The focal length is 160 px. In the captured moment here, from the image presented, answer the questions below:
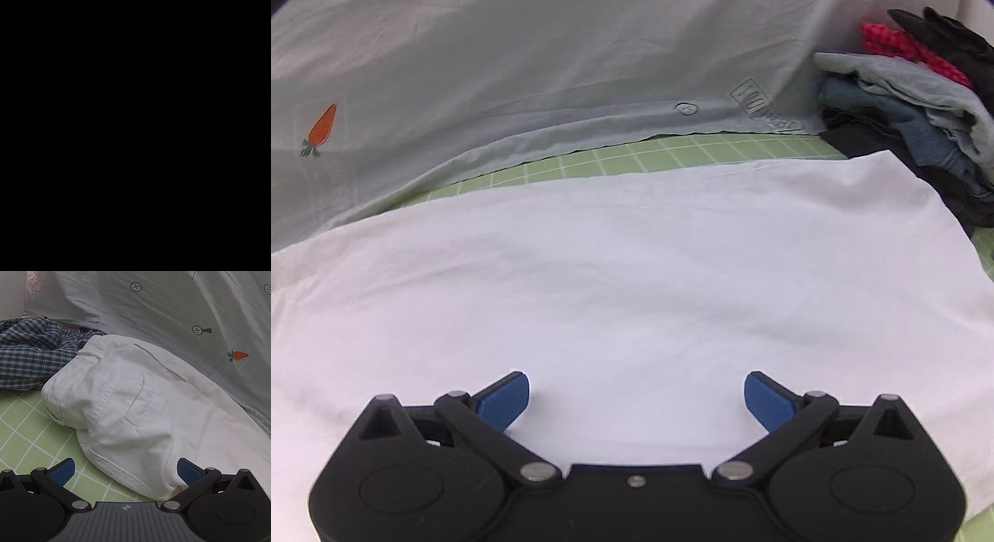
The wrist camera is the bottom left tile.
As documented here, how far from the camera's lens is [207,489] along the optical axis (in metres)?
0.069

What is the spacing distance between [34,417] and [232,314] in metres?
0.473

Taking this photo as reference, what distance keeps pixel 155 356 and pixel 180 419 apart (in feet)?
0.397

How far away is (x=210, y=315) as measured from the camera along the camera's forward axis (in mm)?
310

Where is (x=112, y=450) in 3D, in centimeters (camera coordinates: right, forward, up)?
(-2.4, 15.8, -4.7)

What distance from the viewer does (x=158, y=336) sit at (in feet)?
1.297

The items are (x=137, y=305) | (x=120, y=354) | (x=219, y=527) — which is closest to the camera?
(x=219, y=527)

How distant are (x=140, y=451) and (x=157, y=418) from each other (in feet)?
0.132

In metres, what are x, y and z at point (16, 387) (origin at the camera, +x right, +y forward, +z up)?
(-0.174, 0.181, 0.034)

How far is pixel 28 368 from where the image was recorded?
181 mm

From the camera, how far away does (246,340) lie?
1.049 feet

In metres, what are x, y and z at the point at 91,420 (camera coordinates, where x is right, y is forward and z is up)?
(-0.045, 0.158, -0.014)

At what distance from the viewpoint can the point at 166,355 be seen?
11.21 inches

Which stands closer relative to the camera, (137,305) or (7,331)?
(7,331)

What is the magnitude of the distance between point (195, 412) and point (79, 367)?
0.676ft

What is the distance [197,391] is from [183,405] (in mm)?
66

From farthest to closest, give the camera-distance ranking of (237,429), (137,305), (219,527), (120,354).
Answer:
(137,305) → (237,429) → (120,354) → (219,527)

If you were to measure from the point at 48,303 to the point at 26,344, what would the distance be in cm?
32.0

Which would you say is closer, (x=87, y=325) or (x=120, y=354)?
(x=120, y=354)

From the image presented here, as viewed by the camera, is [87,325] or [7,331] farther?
[87,325]

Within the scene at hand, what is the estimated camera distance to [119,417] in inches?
6.33

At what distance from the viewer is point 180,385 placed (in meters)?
0.296

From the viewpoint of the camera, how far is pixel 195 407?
0.927ft
